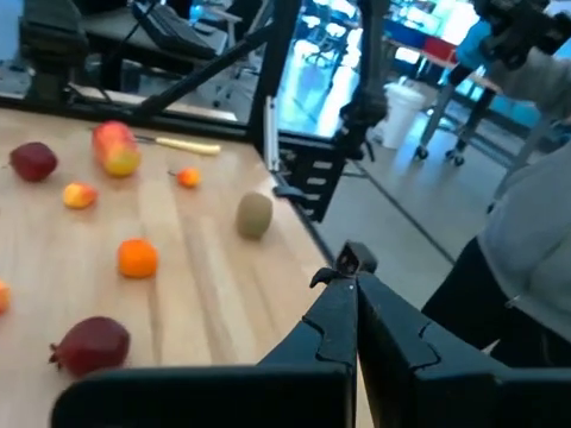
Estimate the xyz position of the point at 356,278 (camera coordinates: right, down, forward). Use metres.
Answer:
(0.019, 0.017, 0.099)

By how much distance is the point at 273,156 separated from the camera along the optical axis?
754mm

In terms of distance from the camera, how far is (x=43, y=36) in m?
0.62

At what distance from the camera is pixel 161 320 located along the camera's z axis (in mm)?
373

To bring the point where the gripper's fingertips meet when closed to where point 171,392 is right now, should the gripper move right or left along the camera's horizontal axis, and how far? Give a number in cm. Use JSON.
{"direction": "left", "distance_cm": 2.9}

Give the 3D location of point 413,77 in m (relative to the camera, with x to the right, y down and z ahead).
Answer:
(1.623, -1.727, 4.772)

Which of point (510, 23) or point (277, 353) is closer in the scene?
point (277, 353)

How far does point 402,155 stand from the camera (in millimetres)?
4210

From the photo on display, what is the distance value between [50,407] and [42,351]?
0.169 ft

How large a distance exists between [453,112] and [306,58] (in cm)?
199.1

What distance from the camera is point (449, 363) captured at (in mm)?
57

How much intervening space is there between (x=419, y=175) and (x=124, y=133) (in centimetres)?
359.3

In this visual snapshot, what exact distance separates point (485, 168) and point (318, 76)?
2435mm

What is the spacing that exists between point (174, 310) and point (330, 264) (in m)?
0.22

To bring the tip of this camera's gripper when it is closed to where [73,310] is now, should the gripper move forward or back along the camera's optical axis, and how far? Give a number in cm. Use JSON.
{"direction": "forward", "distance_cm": 24.8}

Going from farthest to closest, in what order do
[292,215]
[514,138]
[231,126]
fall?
[514,138] > [231,126] > [292,215]

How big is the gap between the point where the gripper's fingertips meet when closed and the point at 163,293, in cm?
33.4

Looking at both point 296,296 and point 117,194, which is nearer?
point 296,296

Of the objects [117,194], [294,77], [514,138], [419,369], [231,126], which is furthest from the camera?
[294,77]

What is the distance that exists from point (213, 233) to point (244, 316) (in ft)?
0.48

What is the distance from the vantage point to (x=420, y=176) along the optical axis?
12.354 ft

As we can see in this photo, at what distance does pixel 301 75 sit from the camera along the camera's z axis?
4.79 m

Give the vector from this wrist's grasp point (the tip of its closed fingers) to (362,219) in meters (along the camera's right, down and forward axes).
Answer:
(0.515, 0.017, 2.529)

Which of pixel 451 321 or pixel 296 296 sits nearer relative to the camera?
pixel 296 296

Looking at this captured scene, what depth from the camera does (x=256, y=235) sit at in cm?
53.1

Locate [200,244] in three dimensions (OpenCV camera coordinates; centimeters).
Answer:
(-10.5, 3.8, 48.8)

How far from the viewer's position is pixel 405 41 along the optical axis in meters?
4.17
